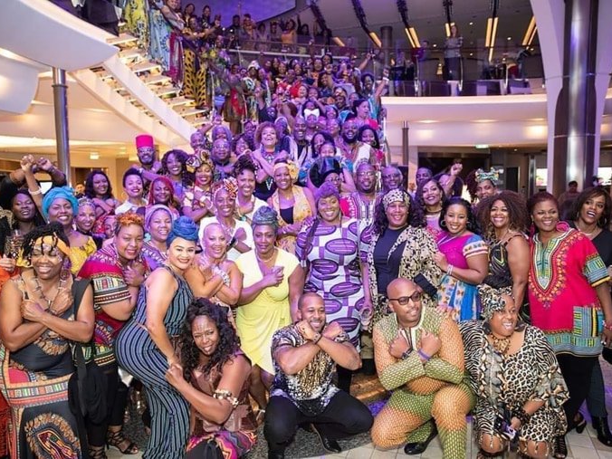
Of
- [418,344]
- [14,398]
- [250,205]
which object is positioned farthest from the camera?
[250,205]

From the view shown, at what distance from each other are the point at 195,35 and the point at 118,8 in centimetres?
403

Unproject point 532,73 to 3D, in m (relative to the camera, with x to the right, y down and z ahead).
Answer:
(7.44, -5.11, 16.65)

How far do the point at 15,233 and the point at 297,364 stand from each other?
2.51 meters

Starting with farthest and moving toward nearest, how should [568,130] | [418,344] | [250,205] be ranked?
[568,130] → [250,205] → [418,344]

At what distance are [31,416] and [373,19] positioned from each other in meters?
23.5

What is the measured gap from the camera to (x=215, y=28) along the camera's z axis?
14.1m

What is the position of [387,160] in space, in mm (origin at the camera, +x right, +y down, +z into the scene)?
(1856, -1562, 11423)

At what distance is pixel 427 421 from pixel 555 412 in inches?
31.4

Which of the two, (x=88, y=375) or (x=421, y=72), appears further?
(x=421, y=72)

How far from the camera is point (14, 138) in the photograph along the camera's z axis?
37.7ft

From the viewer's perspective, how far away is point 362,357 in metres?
4.88

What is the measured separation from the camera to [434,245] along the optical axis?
3.70 m

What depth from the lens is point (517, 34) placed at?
81.4 ft

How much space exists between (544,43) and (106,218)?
28.7ft

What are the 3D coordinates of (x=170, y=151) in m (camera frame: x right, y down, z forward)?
(-1.59, -0.92, 5.85)

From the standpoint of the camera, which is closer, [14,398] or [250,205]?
[14,398]

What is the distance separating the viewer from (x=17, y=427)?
2675 mm

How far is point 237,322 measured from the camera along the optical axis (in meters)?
3.79

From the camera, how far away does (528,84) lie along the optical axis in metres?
16.6

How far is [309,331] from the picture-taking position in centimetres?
309

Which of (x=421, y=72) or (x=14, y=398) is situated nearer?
(x=14, y=398)

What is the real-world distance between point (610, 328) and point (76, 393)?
3413mm
